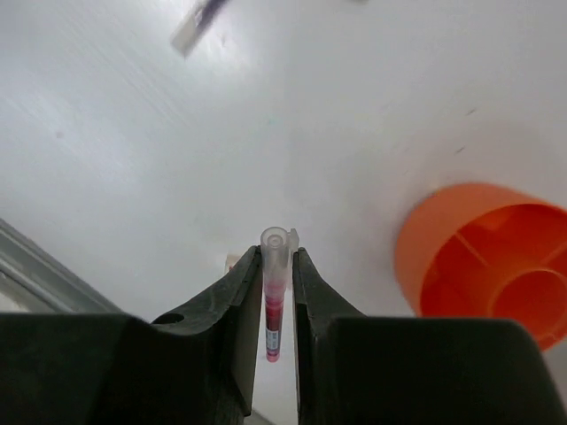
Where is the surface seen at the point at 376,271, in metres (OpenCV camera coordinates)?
(0.092, 0.066, 0.377)

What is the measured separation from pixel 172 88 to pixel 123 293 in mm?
221

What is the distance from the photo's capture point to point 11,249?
1.158ft

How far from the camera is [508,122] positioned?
336 mm

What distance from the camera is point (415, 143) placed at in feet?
1.110

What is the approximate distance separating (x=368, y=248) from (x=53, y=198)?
322 millimetres

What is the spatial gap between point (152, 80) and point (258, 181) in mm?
132

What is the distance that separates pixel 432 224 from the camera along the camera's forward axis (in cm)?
29.4

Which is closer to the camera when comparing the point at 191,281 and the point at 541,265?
the point at 541,265

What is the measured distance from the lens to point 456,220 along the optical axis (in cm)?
26.8

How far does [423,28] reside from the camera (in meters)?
0.308

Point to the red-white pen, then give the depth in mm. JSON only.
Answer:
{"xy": [272, 301], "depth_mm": 165}

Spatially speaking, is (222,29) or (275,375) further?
(275,375)

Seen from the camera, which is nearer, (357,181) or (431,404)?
(431,404)

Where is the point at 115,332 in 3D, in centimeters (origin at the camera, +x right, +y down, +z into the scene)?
(-1.7, 1.2, 3.4)

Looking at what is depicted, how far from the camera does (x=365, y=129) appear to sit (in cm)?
33.3

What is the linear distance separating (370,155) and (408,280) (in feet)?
0.405

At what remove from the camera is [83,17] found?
295mm
